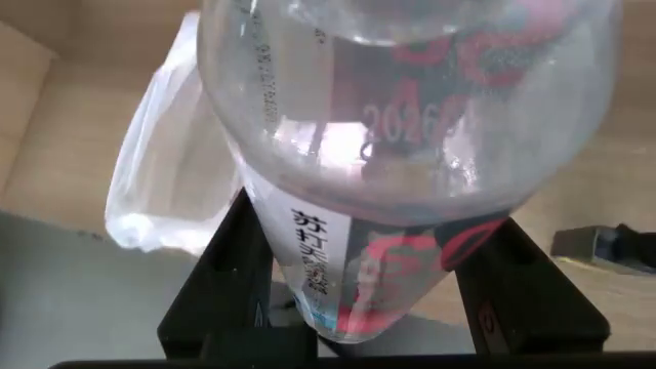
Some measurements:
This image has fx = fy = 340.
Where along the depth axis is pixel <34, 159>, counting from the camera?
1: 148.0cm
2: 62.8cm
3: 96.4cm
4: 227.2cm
2
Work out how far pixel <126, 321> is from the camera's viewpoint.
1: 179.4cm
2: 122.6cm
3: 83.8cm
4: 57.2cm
2
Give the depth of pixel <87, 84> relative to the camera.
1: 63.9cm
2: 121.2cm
1
